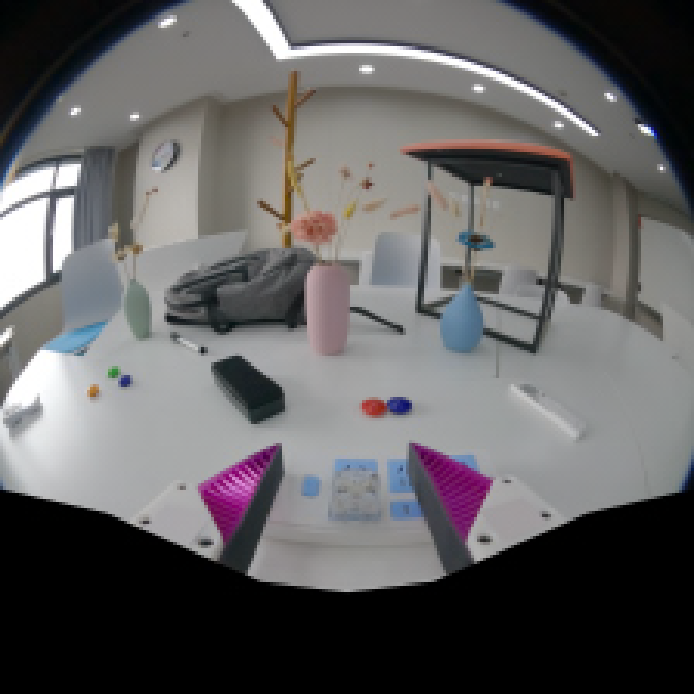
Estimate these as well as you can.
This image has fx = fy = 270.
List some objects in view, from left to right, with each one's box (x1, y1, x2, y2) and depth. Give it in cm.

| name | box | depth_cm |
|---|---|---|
| green vase | [124, 279, 152, 338] | 49.8 |
| gray backpack | [164, 248, 316, 332] | 57.2 |
| pink vase | [304, 263, 350, 356] | 43.3 |
| clear plastic box | [328, 468, 381, 520] | 15.7 |
| red ball | [362, 400, 387, 418] | 32.6 |
| blue ball | [387, 397, 412, 415] | 33.1 |
| black metal frame stand | [415, 158, 570, 353] | 47.2 |
| blue vase | [440, 282, 483, 353] | 47.3 |
| white remote control | [511, 384, 586, 440] | 27.4 |

